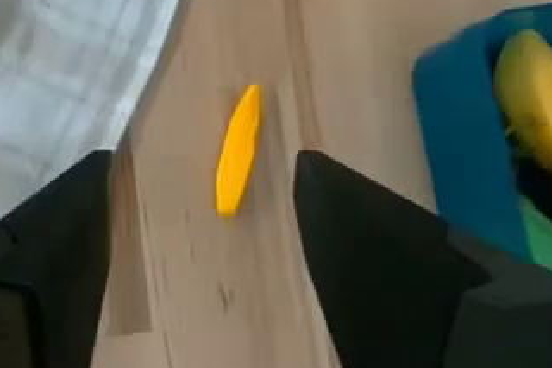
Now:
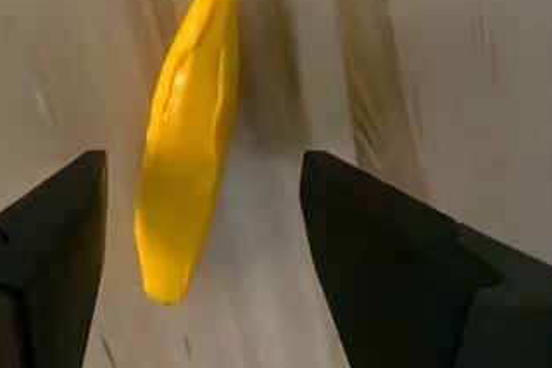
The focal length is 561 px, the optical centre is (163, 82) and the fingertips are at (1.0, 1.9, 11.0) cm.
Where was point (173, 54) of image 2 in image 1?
[236, 113]
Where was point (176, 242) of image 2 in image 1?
[233, 189]
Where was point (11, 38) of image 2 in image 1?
[174, 100]
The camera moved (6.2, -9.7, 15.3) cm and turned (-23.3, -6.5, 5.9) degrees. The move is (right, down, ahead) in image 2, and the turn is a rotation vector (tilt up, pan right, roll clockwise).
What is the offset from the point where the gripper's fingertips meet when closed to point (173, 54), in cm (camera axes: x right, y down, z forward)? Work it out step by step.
Same point in image 1: (236, 113)
Lens distortion: small
Without the rotation = (236, 113) rotated by (23.3, 6.5, -5.9) degrees = (300, -138)
Shift in y = -138 - 54 = -192 px
Pixels from centre = -138 - 82 = -220 px
Depth = (focal length * move down - pixels from centre * move ahead) / shift = (561 * (-9.7) - (-220) * 15.3) / (-192) = (-5441.7 - (-3366)) / (-192) = -2075.7 / (-192) = 10.8 cm
Right of the camera = (x - centre x) * depth / focal length = (173 - 163) * 10.8 / 561 = 0.2 cm
Down from the camera = (y - centre y) * depth / focal length = (54 - 82) * 10.8 / 561 = -0.5 cm
Offset = (right, down, depth) - fingertips = (0.2, -0.5, 10.8) - (1.0, 1.9, 11.0) = (-0.8, -2.4, -0.2) cm
Between the fingers? no
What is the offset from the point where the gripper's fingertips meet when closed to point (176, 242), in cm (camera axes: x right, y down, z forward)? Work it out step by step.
Same point in image 1: (233, 189)
Lens distortion: small
Without the rotation = (233, 189) rotated by (23.3, 6.5, -5.9) degrees = (299, -54)
Shift in y = -54 - 242 = -296 px
Pixels from centre = -54 - 82 = -136 px
Depth = (focal length * move down - pixels from centre * move ahead) / shift = (561 * (-9.7) - (-136) * 15.3) / (-296) = (-5441.7 - (-2080.8)) / (-296) = -3360.9 / (-296) = 11.4 cm
Right of the camera = (x - centre x) * depth / focal length = (176 - 163) * 11.4 / 561 = 0.3 cm
Down from the camera = (y - centre y) * depth / focal length = (242 - 82) * 11.4 / 561 = 3.3 cm
Offset = (right, down, depth) - fingertips = (0.3, 3.3, 11.4) - (1.0, 1.9, 11.0) = (-0.7, 1.4, 0.4) cm
Between the fingers? maybe
